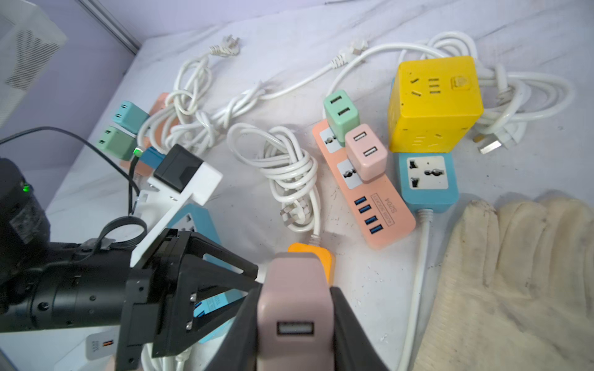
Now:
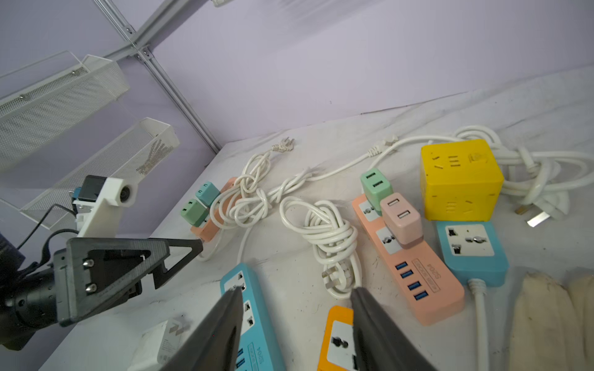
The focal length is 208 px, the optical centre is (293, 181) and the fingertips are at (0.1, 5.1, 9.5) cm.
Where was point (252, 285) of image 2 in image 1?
[204, 226]
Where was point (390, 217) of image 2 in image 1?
[355, 154]
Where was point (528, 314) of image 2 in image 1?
[462, 238]
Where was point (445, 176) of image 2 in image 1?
[421, 107]
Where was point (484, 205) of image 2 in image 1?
[452, 138]
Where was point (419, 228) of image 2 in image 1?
[383, 164]
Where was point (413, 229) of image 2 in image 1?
[377, 166]
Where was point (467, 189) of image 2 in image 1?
[441, 123]
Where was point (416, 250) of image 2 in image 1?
[376, 184]
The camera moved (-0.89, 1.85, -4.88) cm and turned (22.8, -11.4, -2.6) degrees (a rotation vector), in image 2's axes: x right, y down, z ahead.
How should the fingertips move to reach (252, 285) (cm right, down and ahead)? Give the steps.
Same point in image 1: (204, 226)
Lens distortion: small, but non-square pixels can throw off triangulation
Estimated depth ≈ 30.2 cm
Right of the camera ≈ -6.0 cm
Down from the camera ≈ 14.1 cm
From the fingertips = (right, down, depth) − fingertips = (-6.0, 14.1, 30.2) − (0.1, 5.1, 9.5) = (-6.1, 9.0, 20.7) cm
If I closed now, would that point be between the fingertips? no
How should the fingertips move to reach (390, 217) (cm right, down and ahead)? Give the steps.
Same point in image 1: (355, 154)
Lens distortion: small, but non-square pixels can throw off triangulation
Estimated depth ≈ 22.1 cm
Right of the camera ≈ 10.3 cm
Down from the camera ≈ 3.6 cm
From the fingertips = (right, down, depth) − fingertips = (10.3, 3.6, 22.1) − (0.1, 5.1, 9.5) = (10.2, -1.5, 12.6) cm
If I closed now, would that point be between the fingertips? no
